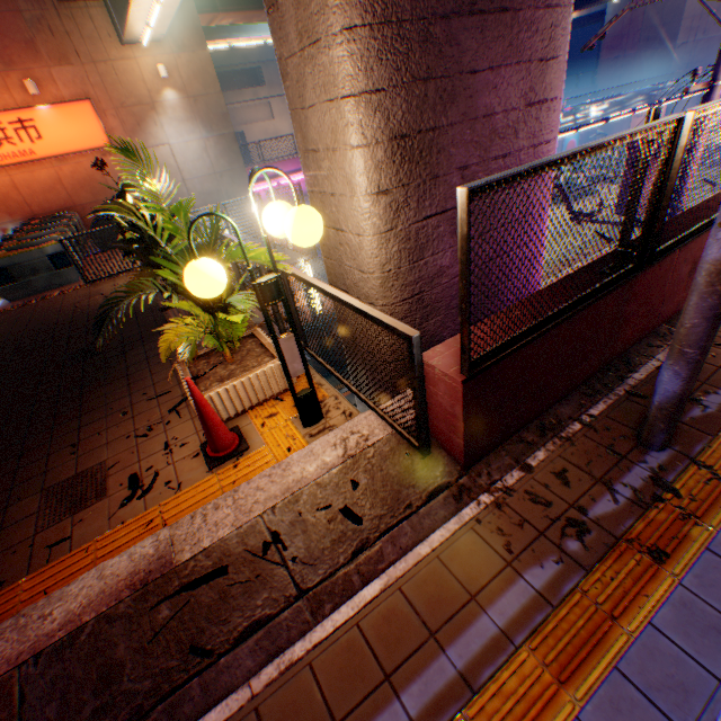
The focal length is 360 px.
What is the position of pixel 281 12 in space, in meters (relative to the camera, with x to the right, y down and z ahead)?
(-0.71, -3.13, 3.24)

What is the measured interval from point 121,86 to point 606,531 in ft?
67.3

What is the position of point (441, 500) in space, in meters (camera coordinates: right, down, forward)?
(0.64, 1.11, 2.87)

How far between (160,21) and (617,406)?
17498mm

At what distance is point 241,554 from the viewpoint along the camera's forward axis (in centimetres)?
263

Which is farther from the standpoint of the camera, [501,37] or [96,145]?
[96,145]

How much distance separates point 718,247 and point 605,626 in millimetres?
2280

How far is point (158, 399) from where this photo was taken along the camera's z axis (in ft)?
14.8

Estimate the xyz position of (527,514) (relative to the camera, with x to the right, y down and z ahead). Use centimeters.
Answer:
(125, 115, 270)

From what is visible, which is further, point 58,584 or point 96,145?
point 96,145

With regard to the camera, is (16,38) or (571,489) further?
(16,38)

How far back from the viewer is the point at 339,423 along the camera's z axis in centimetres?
360

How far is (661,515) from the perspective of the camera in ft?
8.30

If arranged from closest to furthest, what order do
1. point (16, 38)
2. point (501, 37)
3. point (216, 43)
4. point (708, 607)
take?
1. point (708, 607)
2. point (501, 37)
3. point (16, 38)
4. point (216, 43)

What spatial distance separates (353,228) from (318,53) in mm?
1443

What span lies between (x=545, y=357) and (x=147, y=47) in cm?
1972

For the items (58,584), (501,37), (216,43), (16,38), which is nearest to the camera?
(58,584)

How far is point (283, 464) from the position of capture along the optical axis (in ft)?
10.5

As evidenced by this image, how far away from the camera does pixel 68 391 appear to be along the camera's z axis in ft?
16.6

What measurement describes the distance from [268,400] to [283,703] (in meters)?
2.58

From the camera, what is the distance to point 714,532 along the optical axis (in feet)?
7.84

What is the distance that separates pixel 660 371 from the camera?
8.73 feet

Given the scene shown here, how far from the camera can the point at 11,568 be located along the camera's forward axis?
2.86 meters
